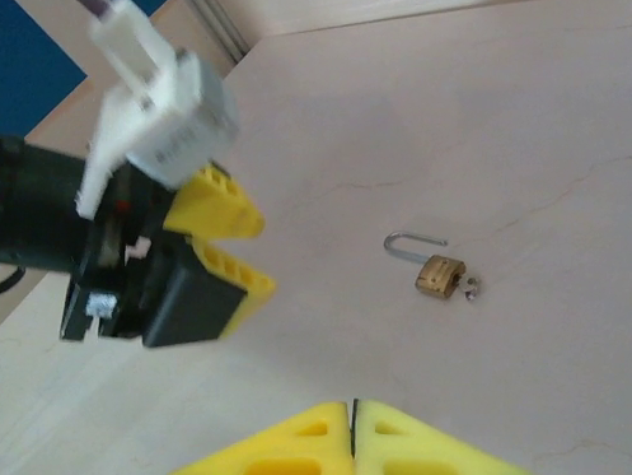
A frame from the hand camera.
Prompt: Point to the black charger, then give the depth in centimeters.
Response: No black charger visible

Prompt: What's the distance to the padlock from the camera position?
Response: 35.3 centimeters

